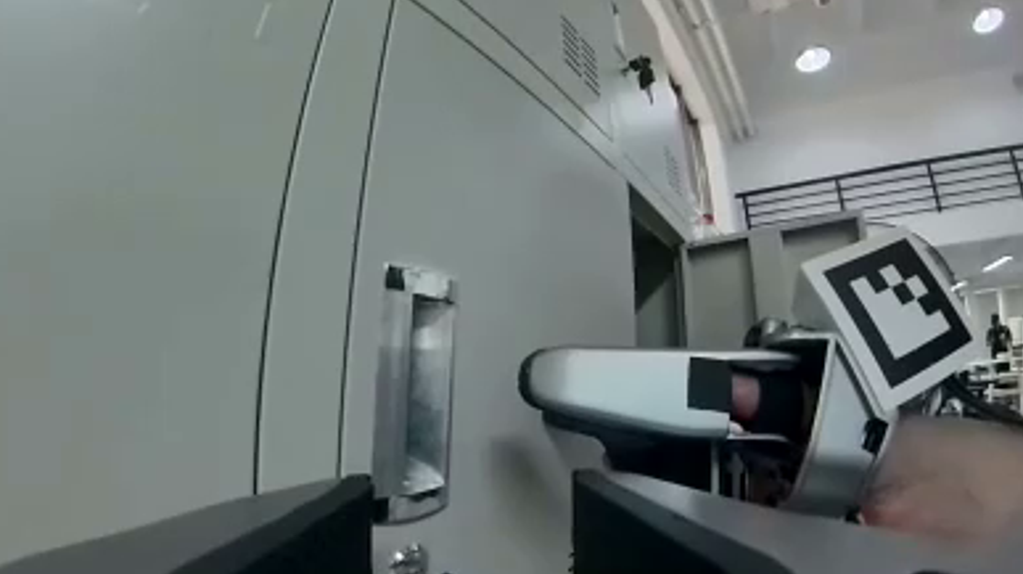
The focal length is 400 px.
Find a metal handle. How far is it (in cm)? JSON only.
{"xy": [416, 321], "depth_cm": 16.9}
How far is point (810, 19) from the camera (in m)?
3.535
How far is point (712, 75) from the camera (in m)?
4.522
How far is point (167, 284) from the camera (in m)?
0.100
